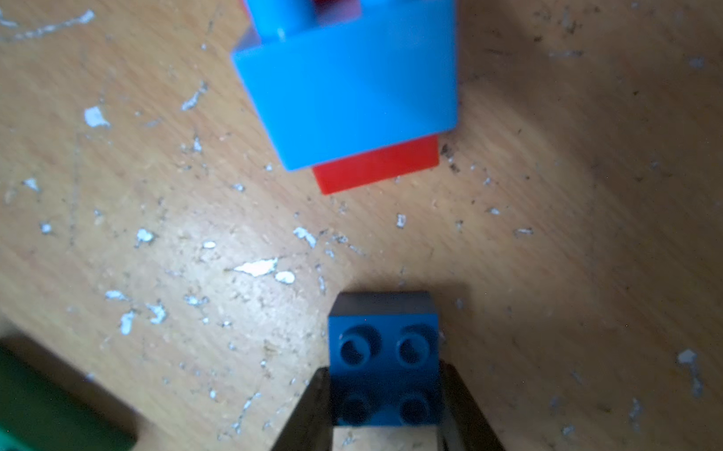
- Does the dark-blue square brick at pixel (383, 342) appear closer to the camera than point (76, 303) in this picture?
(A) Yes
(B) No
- A
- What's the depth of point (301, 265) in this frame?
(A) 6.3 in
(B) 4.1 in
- B
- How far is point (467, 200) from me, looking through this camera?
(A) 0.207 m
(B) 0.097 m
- B
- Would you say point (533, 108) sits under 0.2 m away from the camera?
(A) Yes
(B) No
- A
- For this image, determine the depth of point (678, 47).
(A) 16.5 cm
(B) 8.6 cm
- B
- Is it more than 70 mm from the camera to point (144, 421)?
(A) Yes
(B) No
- A
